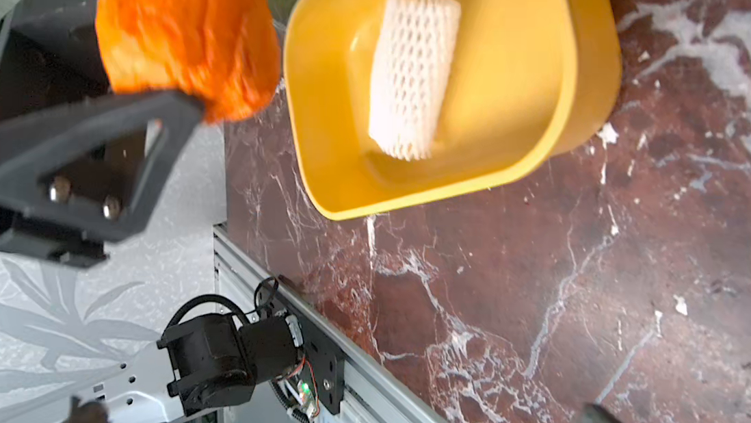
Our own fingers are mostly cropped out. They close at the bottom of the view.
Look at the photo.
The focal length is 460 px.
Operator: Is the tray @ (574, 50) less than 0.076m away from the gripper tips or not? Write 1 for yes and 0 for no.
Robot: 0
